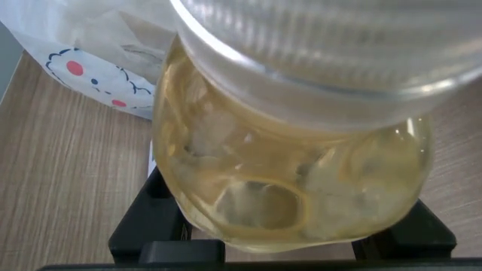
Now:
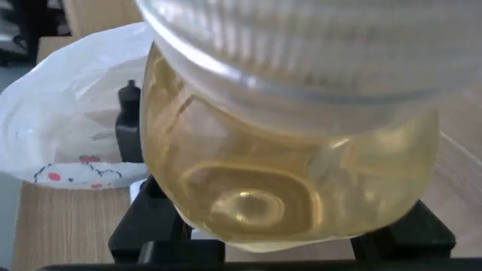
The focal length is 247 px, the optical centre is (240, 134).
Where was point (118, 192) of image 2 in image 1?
[138, 123]
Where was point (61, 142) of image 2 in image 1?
[85, 34]
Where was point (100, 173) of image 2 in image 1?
[135, 88]
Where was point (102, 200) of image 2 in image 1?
[116, 124]
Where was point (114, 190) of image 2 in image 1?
[134, 118]
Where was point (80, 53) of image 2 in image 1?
out of view
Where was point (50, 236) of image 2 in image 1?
[40, 142]
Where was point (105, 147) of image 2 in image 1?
[135, 63]
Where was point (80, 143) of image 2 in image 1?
[107, 46]
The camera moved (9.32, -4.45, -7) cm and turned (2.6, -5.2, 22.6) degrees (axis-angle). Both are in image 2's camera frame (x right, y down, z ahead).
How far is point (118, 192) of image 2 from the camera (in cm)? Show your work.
Match in image 1: (138, 123)
Lens distortion: small
With the camera's turn undone = (138, 123) rotated by (-2.6, 5.2, -22.6) degrees = (168, 169)
Shift in x = 168 - 118 = 50 px
Pixels from centre = 168 - 240 = -72 px
Depth = (focal length × move right - pixels from centre × move ahead) / shift = (247 × 9.32 - (-72) × (-7)) / 50 = (2302.04 - 504) / 50 = 1798.04 / 50 = 36.0 cm
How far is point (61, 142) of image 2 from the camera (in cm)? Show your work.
Match in image 1: (85, 34)
Lens distortion: small
With the camera's turn undone = (85, 34) rotated by (-2.6, 5.2, -22.6) degrees = (94, 110)
Shift in x = 94 - 61 = 33 px
Pixels from centre = 94 - 240 = -146 px
Depth = (focal length × move right - pixels from centre × move ahead) / shift = (247 × 9.32 - (-146) × (-7)) / 33 = (2302.04 - 1022) / 33 = 1280.04 / 33 = 38.8 cm
